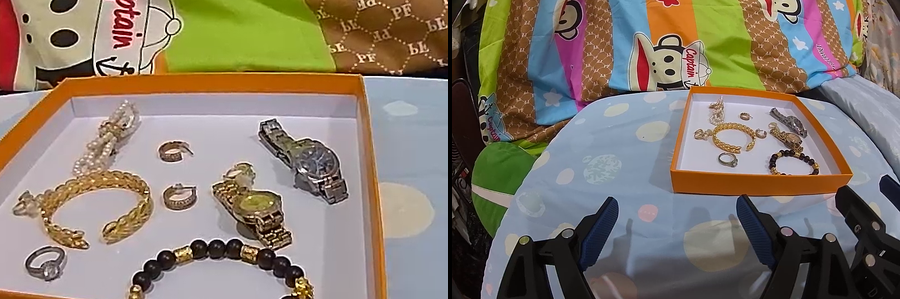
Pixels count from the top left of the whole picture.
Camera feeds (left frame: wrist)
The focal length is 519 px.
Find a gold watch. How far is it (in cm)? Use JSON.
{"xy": [255, 209], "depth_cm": 23.7}
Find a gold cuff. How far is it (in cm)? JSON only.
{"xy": [97, 205], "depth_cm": 26.6}
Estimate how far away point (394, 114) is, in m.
0.342
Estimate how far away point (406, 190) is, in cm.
27.1
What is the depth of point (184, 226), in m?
0.252
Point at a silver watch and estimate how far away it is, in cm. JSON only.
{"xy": [305, 159], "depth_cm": 27.3}
